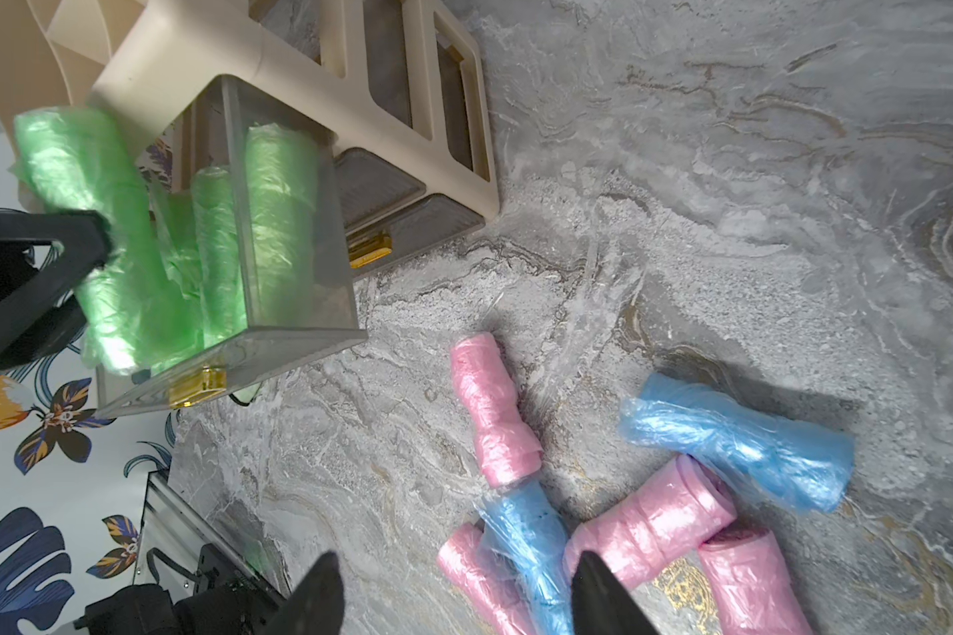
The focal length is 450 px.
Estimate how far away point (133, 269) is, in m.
0.210
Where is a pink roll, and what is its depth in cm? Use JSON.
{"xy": [677, 508], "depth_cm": 24.1}
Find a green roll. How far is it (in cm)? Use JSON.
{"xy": [77, 163], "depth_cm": 20.4}
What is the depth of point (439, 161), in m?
0.292
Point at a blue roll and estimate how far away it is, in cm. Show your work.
Pixel: (789, 458)
Opposite edges: (723, 478), (747, 408)
Size in the image = √((747 - 723)² + (478 - 408)²) = 74 px
Real size ≈ 3.6 cm
Depth = focal length × real size / size in the image = 450 × 3.6 / 74 = 21.9 cm
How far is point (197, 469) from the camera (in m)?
0.620
